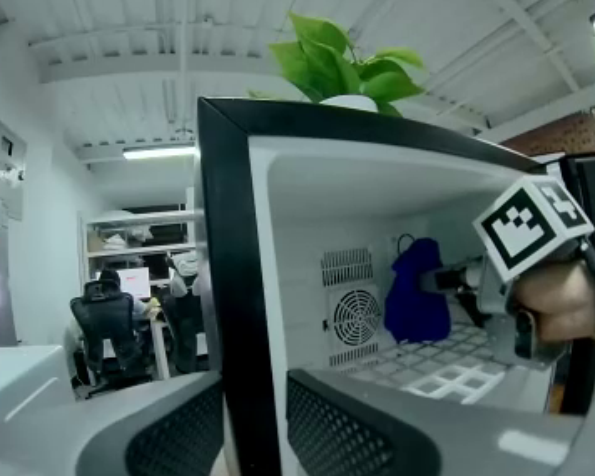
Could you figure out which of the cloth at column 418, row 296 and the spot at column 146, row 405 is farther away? the cloth at column 418, row 296
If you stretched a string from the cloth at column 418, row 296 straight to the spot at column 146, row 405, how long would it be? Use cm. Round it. 33 cm
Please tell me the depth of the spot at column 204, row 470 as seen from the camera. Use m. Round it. 0.07 m
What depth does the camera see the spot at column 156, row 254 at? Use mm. 3013 mm
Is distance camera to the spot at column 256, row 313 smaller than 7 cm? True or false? false
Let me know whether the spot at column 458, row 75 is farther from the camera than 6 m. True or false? false
